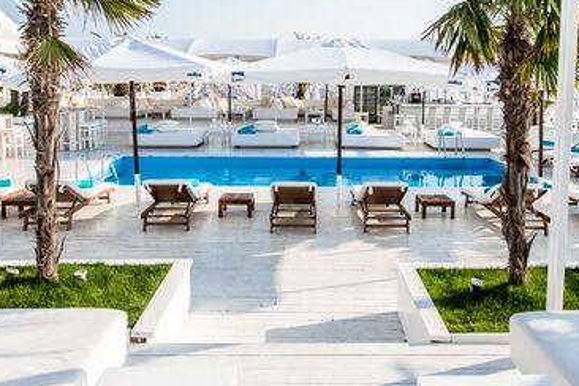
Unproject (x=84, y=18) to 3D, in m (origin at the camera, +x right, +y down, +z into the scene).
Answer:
(-1.69, -1.46, 4.44)

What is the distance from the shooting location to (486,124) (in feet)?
60.1

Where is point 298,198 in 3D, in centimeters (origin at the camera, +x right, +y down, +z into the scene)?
(14, 5, 777)

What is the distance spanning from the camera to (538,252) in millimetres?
6325

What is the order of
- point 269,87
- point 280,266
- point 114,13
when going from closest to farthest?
1. point 114,13
2. point 280,266
3. point 269,87

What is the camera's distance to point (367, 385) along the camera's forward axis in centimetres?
336

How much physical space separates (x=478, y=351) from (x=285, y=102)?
64.6 feet

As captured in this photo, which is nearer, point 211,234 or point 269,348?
point 269,348

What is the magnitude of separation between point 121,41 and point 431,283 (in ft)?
24.1

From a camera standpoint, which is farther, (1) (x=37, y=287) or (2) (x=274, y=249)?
(2) (x=274, y=249)

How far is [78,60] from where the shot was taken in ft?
14.0

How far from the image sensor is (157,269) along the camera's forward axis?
5.29m

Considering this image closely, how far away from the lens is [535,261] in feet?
19.0

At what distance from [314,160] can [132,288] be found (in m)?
9.74

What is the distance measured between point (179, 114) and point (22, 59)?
56.3 ft

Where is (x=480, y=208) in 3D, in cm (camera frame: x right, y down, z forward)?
(305, 22, 856)

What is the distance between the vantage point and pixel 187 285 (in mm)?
5088

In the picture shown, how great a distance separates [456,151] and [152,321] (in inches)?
496

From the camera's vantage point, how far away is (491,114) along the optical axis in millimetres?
17876

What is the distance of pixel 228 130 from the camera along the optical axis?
17.1m

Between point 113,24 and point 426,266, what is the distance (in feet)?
11.7

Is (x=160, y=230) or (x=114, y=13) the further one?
(x=160, y=230)

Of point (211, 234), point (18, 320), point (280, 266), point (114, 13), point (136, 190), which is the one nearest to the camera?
point (18, 320)
